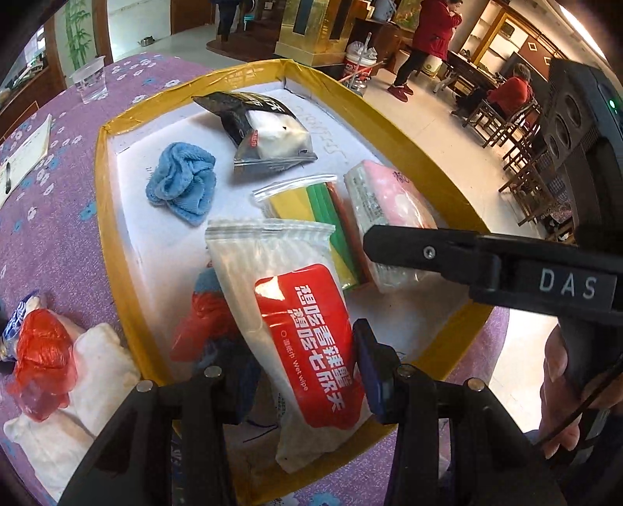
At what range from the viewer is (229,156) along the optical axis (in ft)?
0.608

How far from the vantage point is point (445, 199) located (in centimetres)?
17.1

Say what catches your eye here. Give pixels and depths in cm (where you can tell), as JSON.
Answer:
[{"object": "purple worktop", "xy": [47, 218]}, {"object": "yellow-rimmed tray", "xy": [101, 163]}, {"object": "wipes pack", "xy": [307, 342], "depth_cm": 9.3}]

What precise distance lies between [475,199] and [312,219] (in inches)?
76.91

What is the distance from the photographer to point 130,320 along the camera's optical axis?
0.095m

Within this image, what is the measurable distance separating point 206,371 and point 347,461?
75mm

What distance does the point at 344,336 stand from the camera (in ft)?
0.334

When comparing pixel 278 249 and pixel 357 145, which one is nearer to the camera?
pixel 278 249

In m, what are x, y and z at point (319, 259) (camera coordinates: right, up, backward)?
(0.004, 0.002, -0.119)

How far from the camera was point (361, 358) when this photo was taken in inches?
3.72

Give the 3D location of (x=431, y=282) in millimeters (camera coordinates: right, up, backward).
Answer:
(93, -15, -167)

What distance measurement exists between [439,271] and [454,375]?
11.2 centimetres

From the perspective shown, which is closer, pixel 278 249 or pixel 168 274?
pixel 278 249

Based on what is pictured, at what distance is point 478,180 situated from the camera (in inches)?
65.78

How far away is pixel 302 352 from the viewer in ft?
0.296

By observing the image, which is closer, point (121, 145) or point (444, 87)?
point (121, 145)

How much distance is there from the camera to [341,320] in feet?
0.347

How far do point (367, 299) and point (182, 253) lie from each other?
0.129 metres
